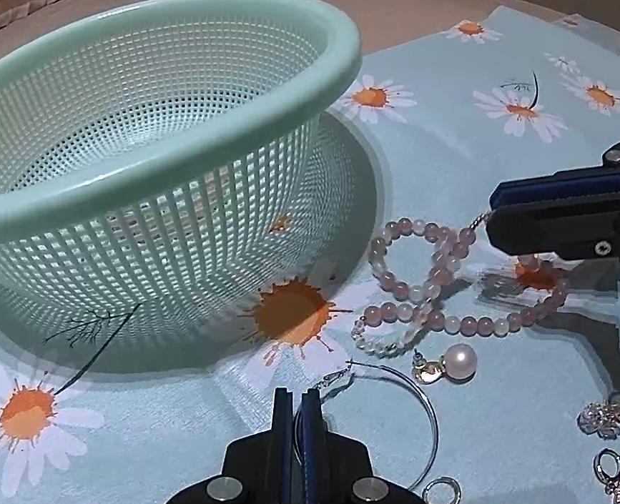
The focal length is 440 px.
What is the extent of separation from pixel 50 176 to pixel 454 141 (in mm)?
227

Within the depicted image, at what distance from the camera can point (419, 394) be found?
130 millimetres

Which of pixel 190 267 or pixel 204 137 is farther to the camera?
pixel 190 267

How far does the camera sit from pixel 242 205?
132 mm

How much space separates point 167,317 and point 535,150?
0.673 feet

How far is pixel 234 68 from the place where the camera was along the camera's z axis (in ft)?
0.776

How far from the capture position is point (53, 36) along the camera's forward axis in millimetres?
206

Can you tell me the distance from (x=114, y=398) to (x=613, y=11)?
1192 mm

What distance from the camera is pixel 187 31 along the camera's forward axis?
0.230 m

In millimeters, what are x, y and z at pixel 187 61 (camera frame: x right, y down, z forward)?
(-72, -116, 241)

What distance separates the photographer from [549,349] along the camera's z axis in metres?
0.137

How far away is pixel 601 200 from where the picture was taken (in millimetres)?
110

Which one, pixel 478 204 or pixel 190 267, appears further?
pixel 478 204

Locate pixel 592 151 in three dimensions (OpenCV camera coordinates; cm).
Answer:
(16.7, -6.3, 21.9)

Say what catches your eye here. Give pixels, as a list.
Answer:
- hoop [407,421]

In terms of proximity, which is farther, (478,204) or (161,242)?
(478,204)

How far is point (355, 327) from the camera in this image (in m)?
0.150

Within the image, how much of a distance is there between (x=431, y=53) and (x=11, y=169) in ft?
0.980
